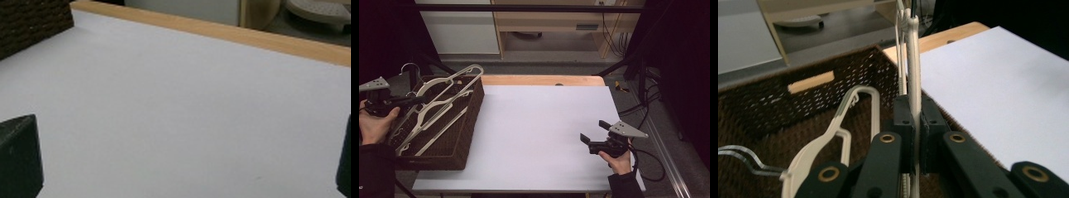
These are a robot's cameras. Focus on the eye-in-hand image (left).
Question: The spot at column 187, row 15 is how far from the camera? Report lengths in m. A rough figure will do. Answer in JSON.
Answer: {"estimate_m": 1.71}

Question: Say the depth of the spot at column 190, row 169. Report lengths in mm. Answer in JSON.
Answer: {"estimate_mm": 276}

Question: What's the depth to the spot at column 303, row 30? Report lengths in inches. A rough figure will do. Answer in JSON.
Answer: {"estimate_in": 72}

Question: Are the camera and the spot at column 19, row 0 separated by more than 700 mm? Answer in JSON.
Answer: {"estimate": false}

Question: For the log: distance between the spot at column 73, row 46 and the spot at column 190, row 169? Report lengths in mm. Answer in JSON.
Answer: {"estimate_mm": 324}

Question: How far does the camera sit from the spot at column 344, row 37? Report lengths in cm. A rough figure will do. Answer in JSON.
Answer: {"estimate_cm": 172}

